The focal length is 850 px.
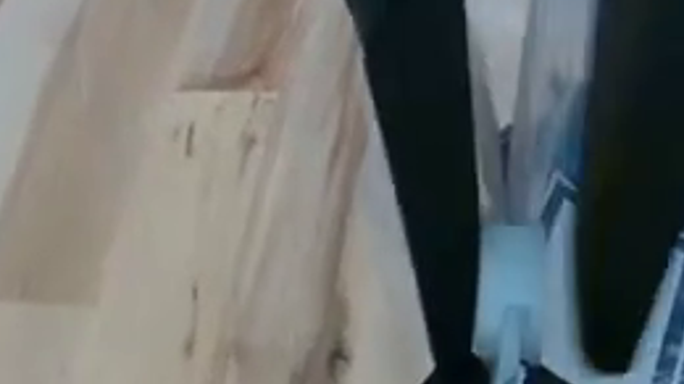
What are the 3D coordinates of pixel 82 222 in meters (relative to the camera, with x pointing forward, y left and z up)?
(0.293, 0.088, -0.011)

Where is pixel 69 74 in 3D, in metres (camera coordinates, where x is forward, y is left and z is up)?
(0.328, 0.102, 0.044)

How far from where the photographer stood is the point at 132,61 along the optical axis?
323 millimetres

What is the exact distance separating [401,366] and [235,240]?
7.0 centimetres

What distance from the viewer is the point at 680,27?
9.0 centimetres

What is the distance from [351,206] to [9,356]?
4.72 inches

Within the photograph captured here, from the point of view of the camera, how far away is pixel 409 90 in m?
0.093

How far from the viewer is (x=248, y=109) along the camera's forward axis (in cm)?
29.7

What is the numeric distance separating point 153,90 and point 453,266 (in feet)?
0.773

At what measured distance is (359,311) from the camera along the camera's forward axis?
0.250 meters

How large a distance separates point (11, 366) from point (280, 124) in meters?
0.117

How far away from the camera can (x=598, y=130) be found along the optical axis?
0.324ft

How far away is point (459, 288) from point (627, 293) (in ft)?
0.063

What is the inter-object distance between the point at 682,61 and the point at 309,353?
0.175m

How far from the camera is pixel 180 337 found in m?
0.261

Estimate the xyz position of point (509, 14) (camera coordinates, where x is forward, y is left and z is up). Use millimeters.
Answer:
(282, -55, 58)

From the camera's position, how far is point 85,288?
0.280 meters

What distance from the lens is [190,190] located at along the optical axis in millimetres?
287
